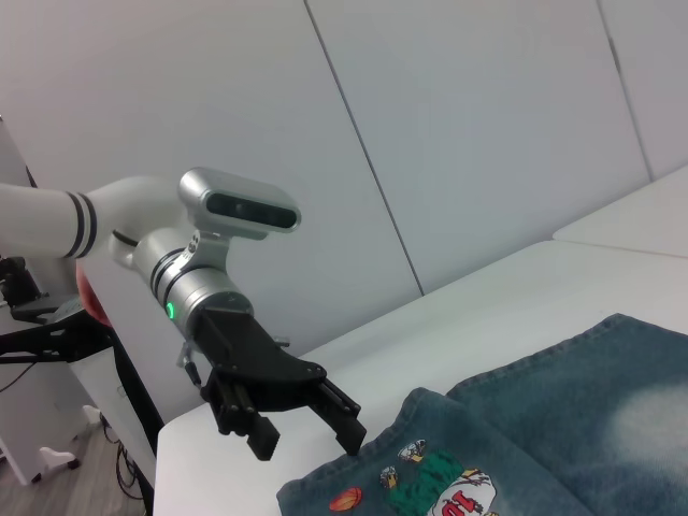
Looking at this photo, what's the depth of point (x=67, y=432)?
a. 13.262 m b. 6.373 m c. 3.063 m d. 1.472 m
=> c.
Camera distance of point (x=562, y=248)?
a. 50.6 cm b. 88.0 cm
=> b.
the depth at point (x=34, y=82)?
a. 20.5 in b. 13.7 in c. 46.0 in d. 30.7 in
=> d.
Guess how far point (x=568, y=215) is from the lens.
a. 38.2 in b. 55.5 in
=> a.
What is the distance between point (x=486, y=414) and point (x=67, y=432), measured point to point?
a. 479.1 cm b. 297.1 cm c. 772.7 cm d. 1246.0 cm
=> b.
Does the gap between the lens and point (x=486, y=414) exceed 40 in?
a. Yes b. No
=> b.
